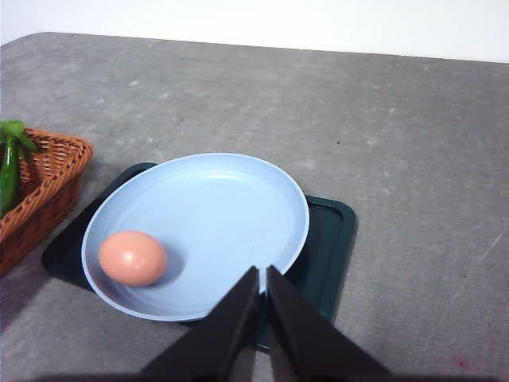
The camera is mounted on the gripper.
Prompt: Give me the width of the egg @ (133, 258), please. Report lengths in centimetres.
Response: I'd say 5.3 cm.

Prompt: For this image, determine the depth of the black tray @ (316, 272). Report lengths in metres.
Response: The depth is 0.309 m.

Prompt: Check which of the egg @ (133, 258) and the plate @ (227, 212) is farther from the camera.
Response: Farther: the plate

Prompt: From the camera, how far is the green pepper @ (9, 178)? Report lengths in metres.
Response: The depth is 0.359 m.

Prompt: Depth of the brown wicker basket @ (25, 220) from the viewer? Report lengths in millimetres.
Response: It's roughly 305 mm from the lens.

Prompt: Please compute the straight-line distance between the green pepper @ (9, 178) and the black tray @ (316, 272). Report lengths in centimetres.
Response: I'd say 31.3 cm.

